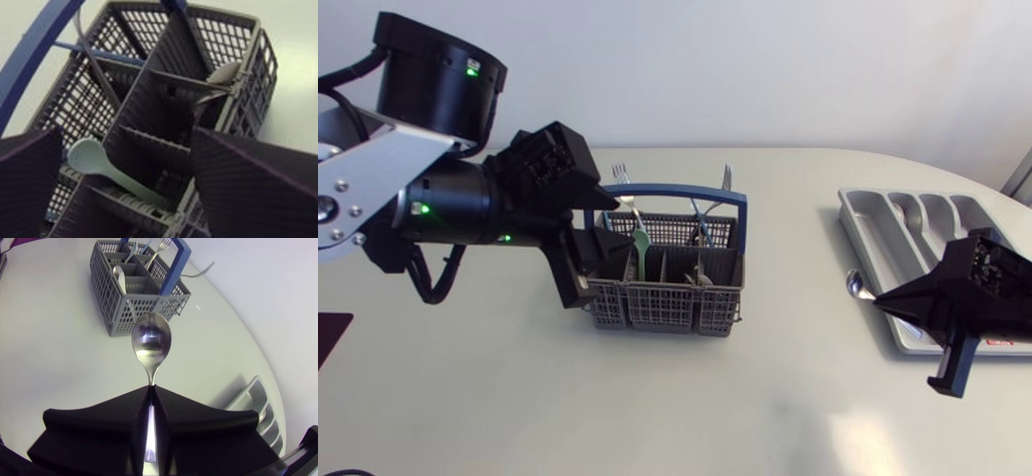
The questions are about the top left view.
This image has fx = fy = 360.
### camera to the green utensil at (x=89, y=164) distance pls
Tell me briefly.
The distance from the camera to the green utensil at (x=89, y=164) is 24.0 centimetres.

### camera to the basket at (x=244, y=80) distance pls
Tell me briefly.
The distance from the camera to the basket at (x=244, y=80) is 24.1 centimetres.

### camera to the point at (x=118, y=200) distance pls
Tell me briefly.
The distance from the camera to the point at (x=118, y=200) is 25.0 centimetres.

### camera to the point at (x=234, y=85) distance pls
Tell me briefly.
The distance from the camera to the point at (x=234, y=85) is 24.4 centimetres.

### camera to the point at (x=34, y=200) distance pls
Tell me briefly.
The distance from the camera to the point at (x=34, y=200) is 8.8 centimetres.

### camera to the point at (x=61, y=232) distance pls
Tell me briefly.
The distance from the camera to the point at (x=61, y=232) is 23.9 centimetres.

